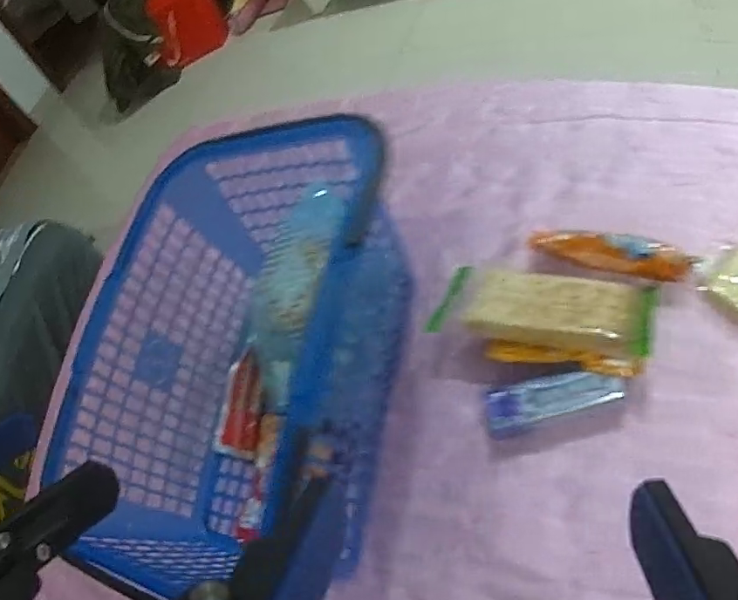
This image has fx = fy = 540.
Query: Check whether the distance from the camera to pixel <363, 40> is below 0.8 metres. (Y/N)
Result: N.
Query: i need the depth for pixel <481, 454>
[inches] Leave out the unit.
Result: 11
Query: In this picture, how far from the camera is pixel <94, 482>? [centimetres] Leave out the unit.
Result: 14
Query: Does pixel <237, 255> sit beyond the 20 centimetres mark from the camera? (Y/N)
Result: Y.
